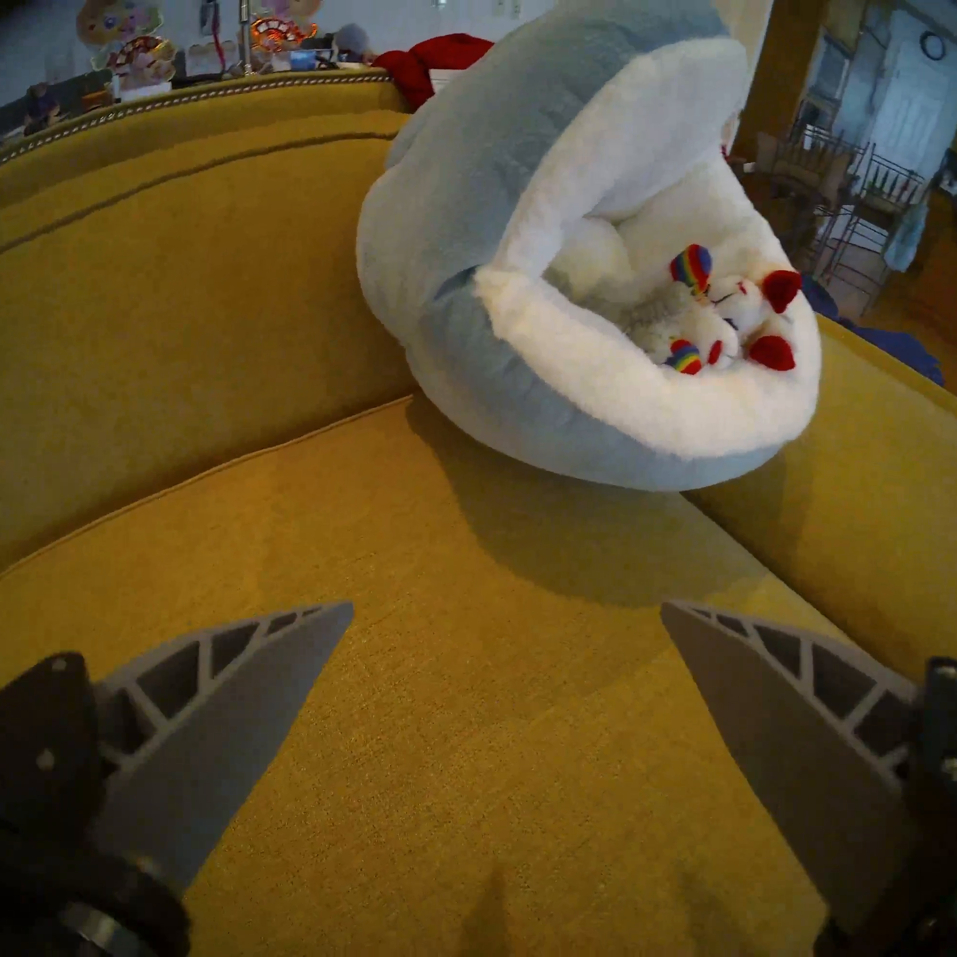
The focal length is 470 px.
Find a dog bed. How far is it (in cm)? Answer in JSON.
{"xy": [458, 266], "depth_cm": 21.8}
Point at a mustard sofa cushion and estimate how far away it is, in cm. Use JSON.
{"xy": [458, 768], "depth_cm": 24.2}
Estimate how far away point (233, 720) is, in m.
0.07
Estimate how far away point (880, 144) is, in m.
3.39
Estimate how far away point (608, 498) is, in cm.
39.6
